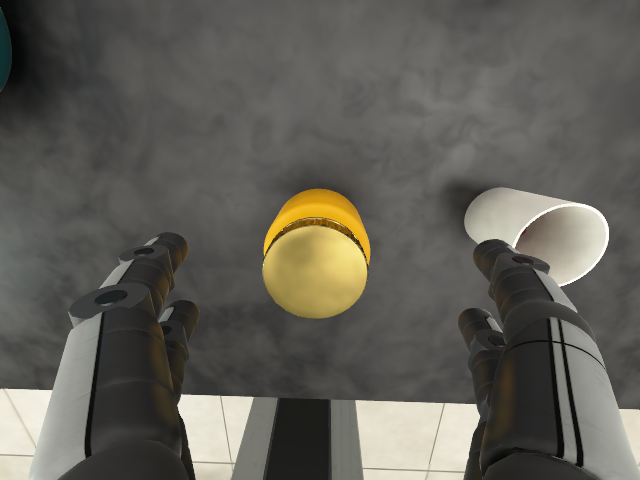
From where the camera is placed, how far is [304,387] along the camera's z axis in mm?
374

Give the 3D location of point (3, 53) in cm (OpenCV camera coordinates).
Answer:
(-24.7, -14.6, 21.3)

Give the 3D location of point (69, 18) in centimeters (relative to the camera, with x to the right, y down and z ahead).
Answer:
(-21.0, -18.6, 22.9)

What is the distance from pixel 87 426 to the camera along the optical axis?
4.0 cm

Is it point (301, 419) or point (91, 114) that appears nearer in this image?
point (91, 114)

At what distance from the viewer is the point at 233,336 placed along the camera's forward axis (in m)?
0.345

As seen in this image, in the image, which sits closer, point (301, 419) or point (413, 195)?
point (413, 195)

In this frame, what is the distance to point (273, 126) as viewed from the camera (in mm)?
255

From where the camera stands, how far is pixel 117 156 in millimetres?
269

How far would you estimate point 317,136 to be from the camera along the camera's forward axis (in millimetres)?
257

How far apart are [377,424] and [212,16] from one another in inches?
71.73

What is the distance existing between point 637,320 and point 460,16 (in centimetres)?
39.3

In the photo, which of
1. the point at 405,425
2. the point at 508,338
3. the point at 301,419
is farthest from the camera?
the point at 405,425

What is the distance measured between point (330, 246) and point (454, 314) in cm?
22.2

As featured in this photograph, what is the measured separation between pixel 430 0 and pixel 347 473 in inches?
30.13

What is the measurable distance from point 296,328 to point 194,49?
303 mm

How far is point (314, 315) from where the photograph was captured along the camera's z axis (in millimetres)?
209

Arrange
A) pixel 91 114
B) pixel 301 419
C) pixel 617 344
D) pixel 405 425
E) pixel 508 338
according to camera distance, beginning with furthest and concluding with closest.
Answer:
1. pixel 405 425
2. pixel 301 419
3. pixel 617 344
4. pixel 91 114
5. pixel 508 338

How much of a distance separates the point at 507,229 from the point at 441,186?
79 mm

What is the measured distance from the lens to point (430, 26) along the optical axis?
225 mm

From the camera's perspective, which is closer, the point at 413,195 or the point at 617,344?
the point at 413,195

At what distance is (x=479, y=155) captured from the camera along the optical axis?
26.0 cm

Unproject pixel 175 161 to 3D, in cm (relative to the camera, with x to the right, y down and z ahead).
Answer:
(-14.3, -7.7, 26.9)
